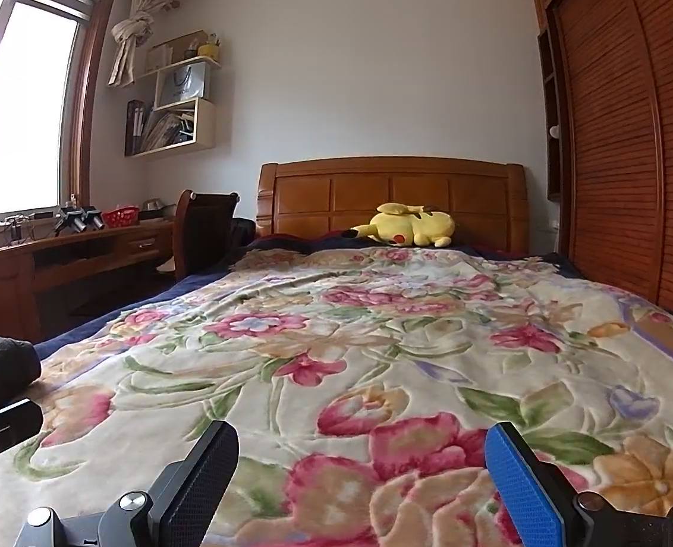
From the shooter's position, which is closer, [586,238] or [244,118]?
[586,238]

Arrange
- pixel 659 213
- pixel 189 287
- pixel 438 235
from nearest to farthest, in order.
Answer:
1. pixel 659 213
2. pixel 189 287
3. pixel 438 235

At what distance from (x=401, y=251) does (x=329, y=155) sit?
0.721 metres

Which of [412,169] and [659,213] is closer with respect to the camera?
[659,213]

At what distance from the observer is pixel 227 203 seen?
163.7cm

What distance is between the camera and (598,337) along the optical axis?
55.6 centimetres

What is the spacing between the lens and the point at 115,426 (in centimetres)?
40.1

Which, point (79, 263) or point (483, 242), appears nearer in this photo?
point (79, 263)

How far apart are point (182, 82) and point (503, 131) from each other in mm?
1812

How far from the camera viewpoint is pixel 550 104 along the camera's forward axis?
1596mm

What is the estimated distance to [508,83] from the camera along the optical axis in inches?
66.62

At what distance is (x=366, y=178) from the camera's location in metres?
1.904

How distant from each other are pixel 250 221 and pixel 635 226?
1.795 meters

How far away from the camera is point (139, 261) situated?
1.650 m

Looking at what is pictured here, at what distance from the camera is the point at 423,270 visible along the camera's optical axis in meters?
1.439

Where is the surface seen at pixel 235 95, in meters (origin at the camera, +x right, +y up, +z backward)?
(-0.602, 1.080, -2.001)

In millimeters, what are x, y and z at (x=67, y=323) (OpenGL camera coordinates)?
(-1125, -153, -1255)

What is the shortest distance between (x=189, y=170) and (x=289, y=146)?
65.1cm

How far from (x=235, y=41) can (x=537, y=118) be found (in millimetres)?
1804

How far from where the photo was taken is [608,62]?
91.3 cm

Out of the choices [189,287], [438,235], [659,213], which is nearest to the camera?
[659,213]

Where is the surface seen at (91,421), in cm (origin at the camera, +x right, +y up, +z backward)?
(-34.3, -18.5, -40.4)

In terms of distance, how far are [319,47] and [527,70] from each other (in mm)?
1152
